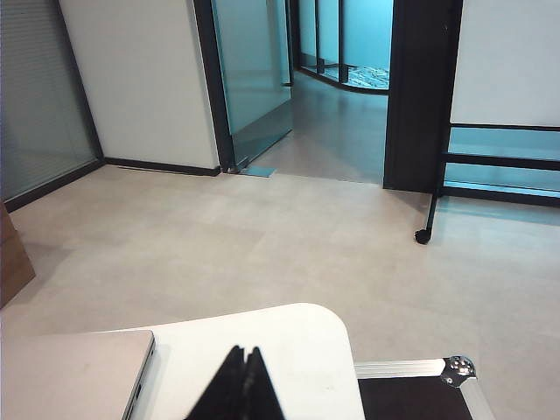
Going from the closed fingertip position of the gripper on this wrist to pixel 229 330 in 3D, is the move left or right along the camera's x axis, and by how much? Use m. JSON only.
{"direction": "left", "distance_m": 0.051}

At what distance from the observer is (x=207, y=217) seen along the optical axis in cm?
212.0

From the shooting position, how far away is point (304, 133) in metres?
3.32

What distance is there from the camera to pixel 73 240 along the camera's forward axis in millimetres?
2005

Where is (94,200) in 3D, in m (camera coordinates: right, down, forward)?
(-1.151, -0.047, 2.408)

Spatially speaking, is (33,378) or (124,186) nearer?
(33,378)

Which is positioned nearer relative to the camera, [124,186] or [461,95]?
[461,95]

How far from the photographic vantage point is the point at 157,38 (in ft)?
7.61

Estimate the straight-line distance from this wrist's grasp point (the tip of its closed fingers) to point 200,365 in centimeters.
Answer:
32.5

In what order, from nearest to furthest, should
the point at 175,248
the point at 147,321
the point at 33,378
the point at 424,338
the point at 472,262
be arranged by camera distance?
1. the point at 33,378
2. the point at 424,338
3. the point at 147,321
4. the point at 472,262
5. the point at 175,248

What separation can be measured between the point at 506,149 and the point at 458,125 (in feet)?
0.91

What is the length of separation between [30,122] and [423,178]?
2.34 meters

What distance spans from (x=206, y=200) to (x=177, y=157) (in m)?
0.57

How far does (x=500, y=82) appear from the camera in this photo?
1585 millimetres

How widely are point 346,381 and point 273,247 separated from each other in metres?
1.46

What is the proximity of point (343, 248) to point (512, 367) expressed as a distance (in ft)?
2.55

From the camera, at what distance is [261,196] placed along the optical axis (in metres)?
2.31

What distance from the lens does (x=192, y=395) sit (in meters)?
0.36

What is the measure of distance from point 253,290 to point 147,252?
0.61 m

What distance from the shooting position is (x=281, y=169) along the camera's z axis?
2.65 meters

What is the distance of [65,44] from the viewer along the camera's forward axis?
2572 mm

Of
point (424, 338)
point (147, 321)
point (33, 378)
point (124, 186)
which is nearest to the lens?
point (33, 378)

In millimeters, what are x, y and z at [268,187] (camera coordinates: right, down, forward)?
(-102, -127, 2402)

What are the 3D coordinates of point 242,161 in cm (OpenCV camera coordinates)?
(-28.9, -32.4, 272.1)

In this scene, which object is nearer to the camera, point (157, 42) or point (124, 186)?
point (157, 42)

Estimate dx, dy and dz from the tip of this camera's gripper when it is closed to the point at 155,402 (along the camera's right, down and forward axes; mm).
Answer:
(-107, 136, 262)

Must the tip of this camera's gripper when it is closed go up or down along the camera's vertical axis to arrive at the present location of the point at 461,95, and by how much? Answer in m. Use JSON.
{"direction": "up", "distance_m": 0.505}
